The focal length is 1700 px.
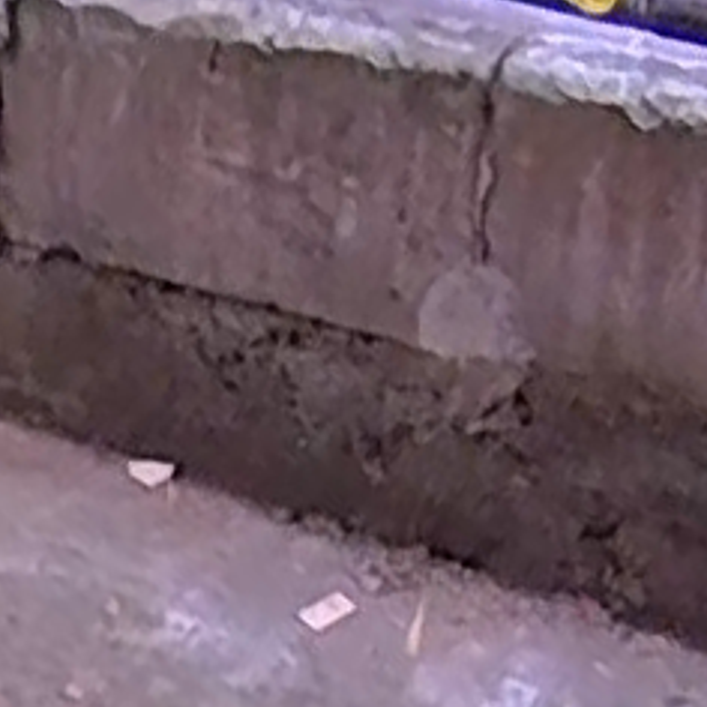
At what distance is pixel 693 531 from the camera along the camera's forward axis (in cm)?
104.7

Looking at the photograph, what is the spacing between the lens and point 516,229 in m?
1.003

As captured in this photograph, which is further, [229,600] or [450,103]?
[229,600]

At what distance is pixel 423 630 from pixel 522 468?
0.381ft

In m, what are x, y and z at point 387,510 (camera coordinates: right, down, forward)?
(0.022, 0.101, 1.115)

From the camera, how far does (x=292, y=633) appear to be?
1.061m

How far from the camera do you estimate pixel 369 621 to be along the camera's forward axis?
1072mm

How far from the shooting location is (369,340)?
1.073 meters

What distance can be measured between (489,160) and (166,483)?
0.335 meters

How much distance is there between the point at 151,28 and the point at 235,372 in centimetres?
23.1

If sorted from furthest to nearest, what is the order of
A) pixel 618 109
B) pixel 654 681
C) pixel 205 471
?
pixel 205 471 → pixel 654 681 → pixel 618 109

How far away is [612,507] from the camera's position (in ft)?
3.475

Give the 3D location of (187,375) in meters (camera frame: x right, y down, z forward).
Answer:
(-0.110, 0.015, 1.127)

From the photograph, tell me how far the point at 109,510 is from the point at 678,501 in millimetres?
374

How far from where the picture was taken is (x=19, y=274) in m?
1.155

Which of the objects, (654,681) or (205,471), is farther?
(205,471)

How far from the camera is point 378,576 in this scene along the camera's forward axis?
110.4cm

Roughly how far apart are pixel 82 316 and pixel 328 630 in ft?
0.883

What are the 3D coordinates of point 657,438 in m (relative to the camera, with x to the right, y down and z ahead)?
(0.181, 0.050, 1.032)

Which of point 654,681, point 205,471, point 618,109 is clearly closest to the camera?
point 618,109

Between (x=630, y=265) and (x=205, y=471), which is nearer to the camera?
(x=630, y=265)

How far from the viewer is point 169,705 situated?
3.301 ft

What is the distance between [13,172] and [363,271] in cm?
25.5
